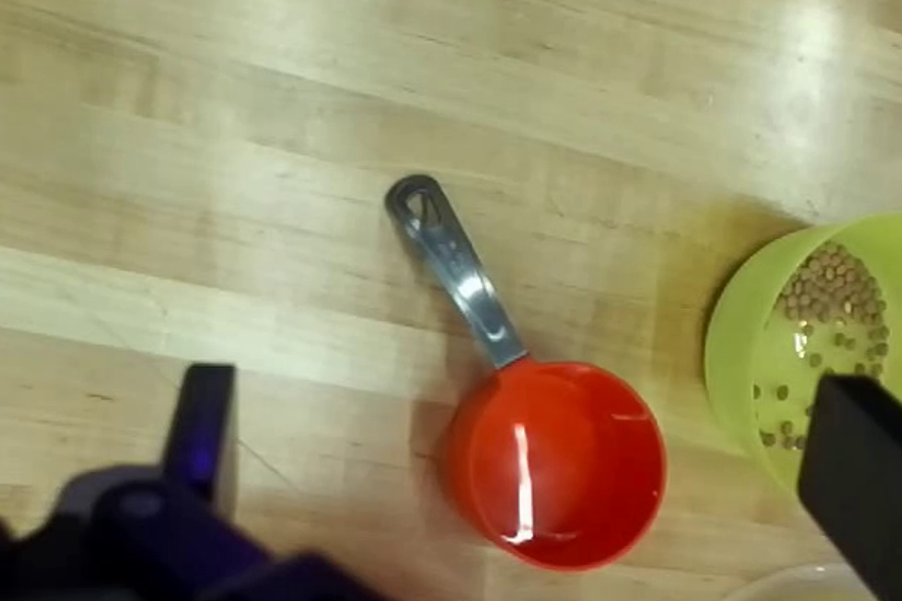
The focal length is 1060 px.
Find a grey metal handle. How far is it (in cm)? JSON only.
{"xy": [420, 209], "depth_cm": 38.8}
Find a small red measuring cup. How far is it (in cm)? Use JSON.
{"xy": [555, 452], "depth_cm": 40.8}
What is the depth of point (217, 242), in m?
0.372
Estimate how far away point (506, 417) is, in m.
0.400
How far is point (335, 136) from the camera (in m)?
0.379
